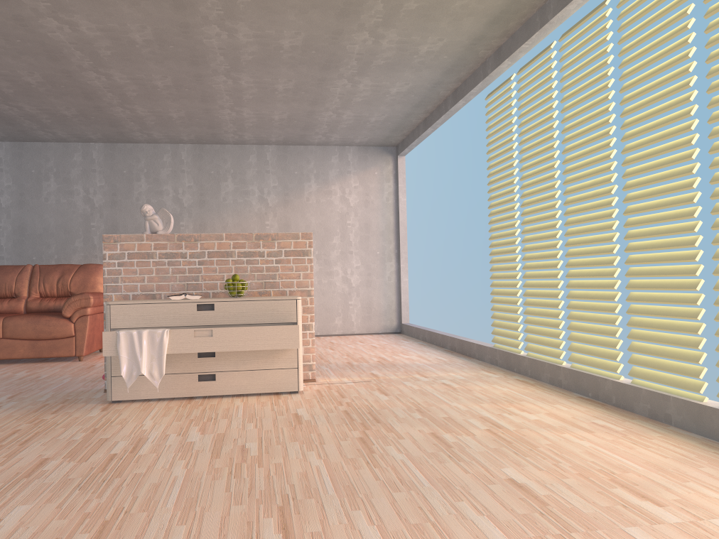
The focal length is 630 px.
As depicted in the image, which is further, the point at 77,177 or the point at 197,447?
the point at 77,177

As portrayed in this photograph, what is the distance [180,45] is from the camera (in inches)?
182

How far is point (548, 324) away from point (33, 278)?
528cm

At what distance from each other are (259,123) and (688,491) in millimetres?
5851

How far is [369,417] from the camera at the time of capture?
3.25 m

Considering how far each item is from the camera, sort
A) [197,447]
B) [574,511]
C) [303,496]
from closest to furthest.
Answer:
1. [574,511]
2. [303,496]
3. [197,447]

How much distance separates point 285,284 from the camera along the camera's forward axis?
4426 mm

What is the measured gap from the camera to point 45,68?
5062 millimetres

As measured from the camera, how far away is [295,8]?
13.3ft

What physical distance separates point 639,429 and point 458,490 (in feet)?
3.94

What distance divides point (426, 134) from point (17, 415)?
501 cm

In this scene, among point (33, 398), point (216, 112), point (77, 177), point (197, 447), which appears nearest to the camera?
point (197, 447)

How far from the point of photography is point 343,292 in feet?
26.8

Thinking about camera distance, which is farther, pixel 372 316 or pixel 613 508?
pixel 372 316

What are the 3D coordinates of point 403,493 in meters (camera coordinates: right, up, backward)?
(0.15, -0.74, -2.07)

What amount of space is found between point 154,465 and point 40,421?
4.06 ft

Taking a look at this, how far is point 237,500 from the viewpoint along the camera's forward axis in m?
2.05

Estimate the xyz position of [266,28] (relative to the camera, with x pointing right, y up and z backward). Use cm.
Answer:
(-65, 167, -436)

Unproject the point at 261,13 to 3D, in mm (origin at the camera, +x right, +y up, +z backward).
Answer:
(-645, 1676, -4126)

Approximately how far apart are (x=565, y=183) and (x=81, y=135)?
5.74 metres

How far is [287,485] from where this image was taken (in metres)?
2.19

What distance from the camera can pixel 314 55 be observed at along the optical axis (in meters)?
4.92

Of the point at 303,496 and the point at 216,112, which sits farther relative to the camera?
the point at 216,112
